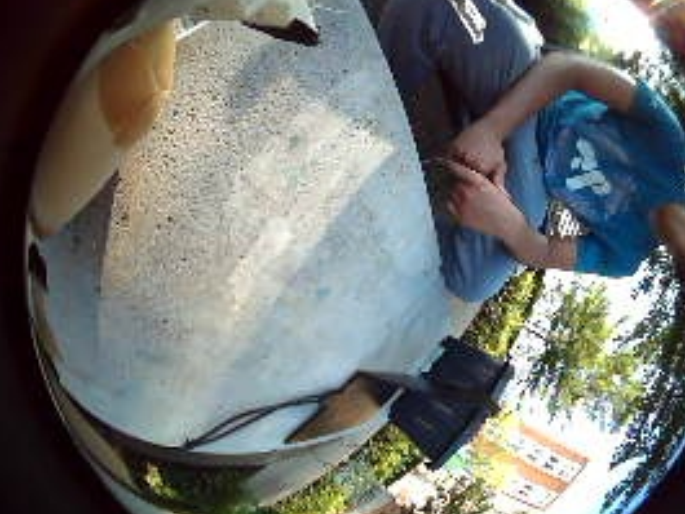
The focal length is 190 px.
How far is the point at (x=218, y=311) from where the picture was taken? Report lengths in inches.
6 in
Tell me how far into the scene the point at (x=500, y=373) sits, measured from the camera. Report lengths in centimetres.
47 cm
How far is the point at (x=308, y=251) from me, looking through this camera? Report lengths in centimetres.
18 cm
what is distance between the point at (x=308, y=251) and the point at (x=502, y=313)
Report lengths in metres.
4.85 m
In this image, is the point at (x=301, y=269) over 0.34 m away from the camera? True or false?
false
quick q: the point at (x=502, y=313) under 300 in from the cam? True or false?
true
